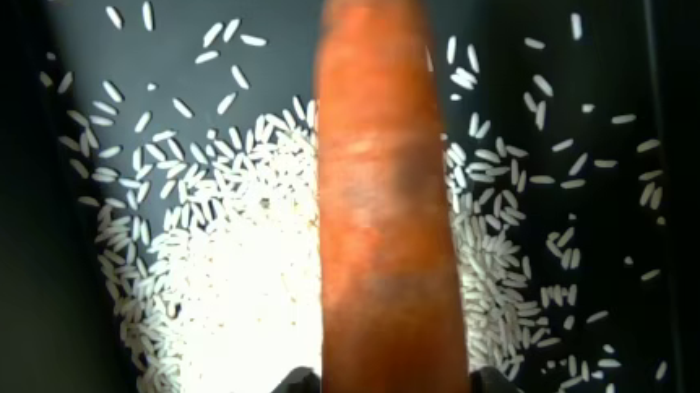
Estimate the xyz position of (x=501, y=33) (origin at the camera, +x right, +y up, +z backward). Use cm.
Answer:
(4.0, 4.3, -13.7)

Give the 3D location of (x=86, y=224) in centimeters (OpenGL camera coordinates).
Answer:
(-7.5, -0.8, -15.7)

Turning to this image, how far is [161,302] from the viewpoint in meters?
0.16

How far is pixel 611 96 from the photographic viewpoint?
0.14 m

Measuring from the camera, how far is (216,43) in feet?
0.47

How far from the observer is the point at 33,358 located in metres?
0.14

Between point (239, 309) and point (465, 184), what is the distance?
7.5cm

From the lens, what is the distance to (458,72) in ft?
0.46

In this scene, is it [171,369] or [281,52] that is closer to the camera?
[281,52]

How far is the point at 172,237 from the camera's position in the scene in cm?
15.5

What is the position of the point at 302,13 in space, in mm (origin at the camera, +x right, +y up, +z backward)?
(-12, 48, -141)

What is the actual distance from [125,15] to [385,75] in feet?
0.32

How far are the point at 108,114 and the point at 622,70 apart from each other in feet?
0.46

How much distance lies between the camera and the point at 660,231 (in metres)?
0.14

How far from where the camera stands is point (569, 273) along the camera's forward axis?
0.15 m

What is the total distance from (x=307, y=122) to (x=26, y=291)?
85 mm

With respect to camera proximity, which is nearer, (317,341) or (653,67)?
(653,67)

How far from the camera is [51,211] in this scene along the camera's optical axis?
0.15 metres

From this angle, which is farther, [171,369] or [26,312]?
[171,369]

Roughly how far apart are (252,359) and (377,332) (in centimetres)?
9.7

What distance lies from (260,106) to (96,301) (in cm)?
7.7
